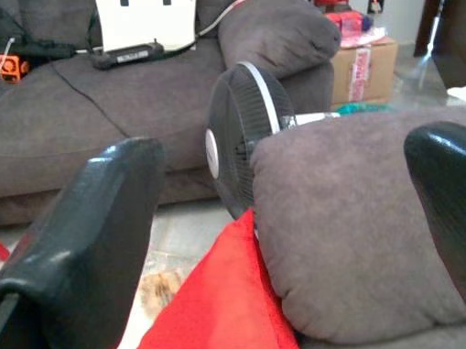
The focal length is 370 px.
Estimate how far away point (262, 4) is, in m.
1.049
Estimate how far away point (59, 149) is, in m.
0.943
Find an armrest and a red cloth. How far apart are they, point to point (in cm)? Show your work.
Armrest: at (275, 30), depth ≈ 88.2 cm
Red cloth: at (224, 311), depth ≈ 41.3 cm
Gap across the image ≈ 49.1 cm
Depth gap = 88.2 - 41.3 = 46.9 cm
Distance = √(gap across the image² + depth gap²) = √(49.1² + 46.9²) = 67.9 cm
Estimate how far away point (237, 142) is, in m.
0.693
